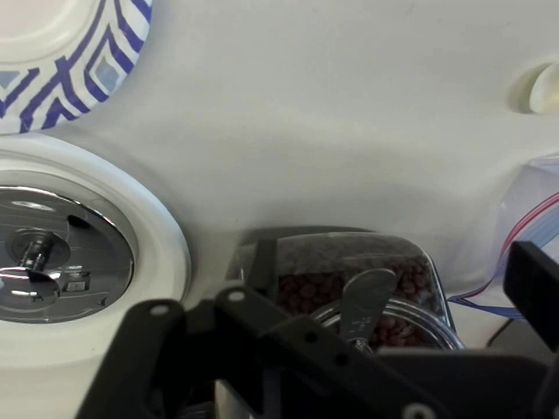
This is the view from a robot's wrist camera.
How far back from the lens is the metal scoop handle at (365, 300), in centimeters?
22.1

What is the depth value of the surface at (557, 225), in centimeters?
28.6

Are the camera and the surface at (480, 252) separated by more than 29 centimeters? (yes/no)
yes

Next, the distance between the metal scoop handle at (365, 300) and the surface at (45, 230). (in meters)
0.210

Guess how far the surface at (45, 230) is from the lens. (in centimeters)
28.8

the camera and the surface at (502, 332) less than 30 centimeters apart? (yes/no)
no

